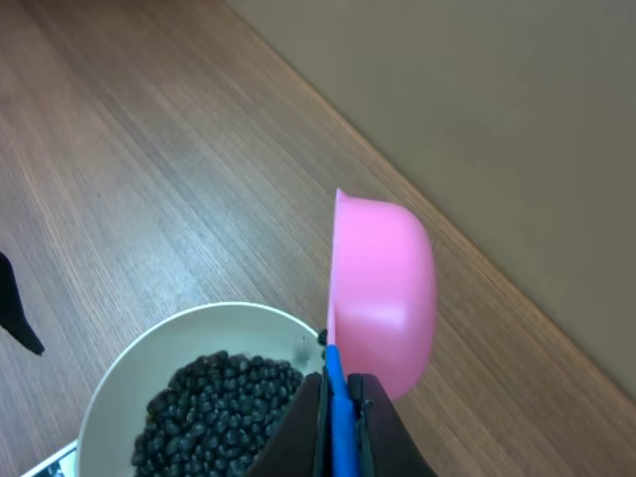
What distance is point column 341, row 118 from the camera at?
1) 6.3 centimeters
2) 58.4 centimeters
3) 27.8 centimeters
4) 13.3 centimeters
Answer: 2) 58.4 centimeters
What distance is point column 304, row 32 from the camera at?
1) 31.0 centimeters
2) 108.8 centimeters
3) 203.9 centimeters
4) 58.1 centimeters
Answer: 4) 58.1 centimeters
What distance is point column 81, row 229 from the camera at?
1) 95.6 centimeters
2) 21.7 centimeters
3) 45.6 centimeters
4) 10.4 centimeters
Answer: 3) 45.6 centimeters
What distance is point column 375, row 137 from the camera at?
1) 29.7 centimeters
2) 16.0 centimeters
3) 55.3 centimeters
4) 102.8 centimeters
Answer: 3) 55.3 centimeters
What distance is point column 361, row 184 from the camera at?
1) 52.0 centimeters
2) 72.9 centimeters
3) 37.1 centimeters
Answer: 1) 52.0 centimeters
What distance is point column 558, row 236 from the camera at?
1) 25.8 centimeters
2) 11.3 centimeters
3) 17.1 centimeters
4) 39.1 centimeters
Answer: 4) 39.1 centimeters
